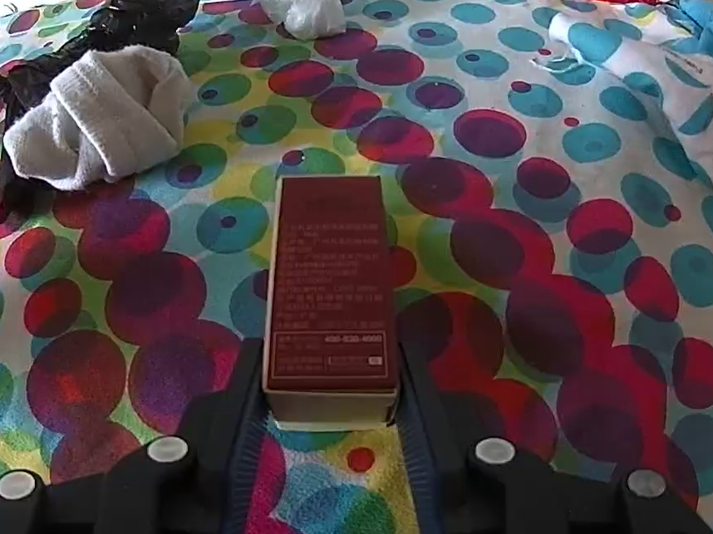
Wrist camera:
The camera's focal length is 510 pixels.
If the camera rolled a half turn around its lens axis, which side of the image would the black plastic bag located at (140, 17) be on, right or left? right
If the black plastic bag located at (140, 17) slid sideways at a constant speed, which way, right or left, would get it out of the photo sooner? left
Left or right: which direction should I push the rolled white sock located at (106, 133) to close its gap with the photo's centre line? right
